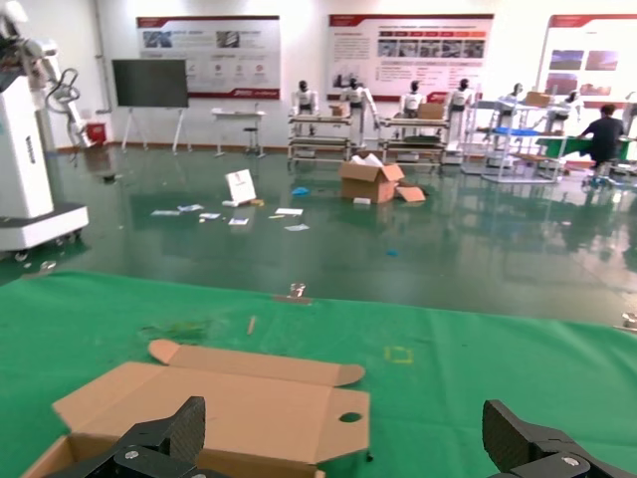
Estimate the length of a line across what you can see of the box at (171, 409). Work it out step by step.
Actual size ≈ 32.5 cm
Edge pixels: (54, 409), (368, 409)
Size in the image = 368 - 54 = 314 px
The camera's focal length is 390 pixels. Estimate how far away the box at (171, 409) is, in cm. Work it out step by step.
Distance from the camera = focal length * actual size / size in the image = 390 * 32.5 / 314 = 40.4 cm
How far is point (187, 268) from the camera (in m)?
2.687
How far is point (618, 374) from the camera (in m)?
0.542
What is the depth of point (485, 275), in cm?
290.7
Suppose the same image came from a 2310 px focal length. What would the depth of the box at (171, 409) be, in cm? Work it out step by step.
Distance from the camera = focal length * actual size / size in the image = 2310 * 32.5 / 314 = 239.1 cm
